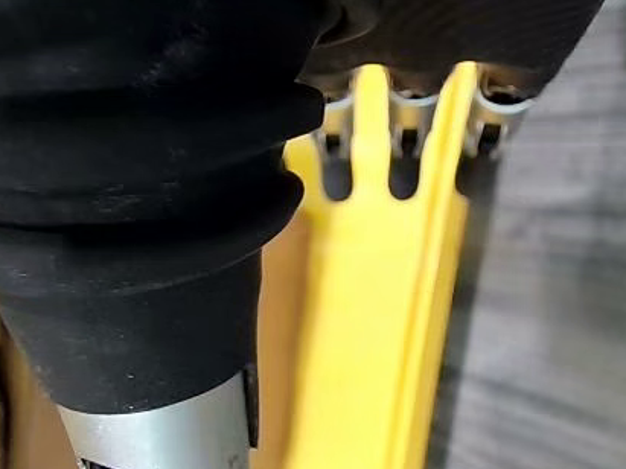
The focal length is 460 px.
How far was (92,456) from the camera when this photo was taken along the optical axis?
6.8 cm

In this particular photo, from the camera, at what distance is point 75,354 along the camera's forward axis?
0.063 metres

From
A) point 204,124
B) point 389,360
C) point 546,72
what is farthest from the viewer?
point 389,360

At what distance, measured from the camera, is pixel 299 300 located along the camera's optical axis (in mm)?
603

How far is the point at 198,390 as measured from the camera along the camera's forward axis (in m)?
0.070

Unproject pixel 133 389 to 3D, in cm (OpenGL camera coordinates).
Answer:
(-2.5, -2.2, -6.5)

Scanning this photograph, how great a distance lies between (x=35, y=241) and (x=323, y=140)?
117 millimetres

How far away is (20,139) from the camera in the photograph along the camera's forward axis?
51 millimetres

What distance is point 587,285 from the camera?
1.832 feet

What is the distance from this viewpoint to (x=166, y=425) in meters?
0.068

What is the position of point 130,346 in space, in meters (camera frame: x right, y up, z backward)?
(-0.025, -0.015, -0.064)

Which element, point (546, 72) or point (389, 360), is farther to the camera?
point (389, 360)

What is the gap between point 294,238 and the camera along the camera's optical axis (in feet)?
1.932

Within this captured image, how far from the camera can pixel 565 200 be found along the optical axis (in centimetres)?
58.4

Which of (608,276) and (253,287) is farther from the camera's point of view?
(608,276)

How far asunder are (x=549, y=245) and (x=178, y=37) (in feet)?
2.076

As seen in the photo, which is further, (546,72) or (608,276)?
(608,276)

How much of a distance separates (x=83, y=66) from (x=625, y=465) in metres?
0.681

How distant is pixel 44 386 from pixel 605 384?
0.636m

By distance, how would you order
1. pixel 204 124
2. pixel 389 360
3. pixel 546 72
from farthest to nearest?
pixel 389 360 > pixel 546 72 > pixel 204 124

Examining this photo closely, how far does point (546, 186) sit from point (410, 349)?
0.290 meters

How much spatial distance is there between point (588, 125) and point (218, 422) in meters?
0.641

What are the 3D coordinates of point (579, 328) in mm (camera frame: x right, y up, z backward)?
(339, -119, -561)
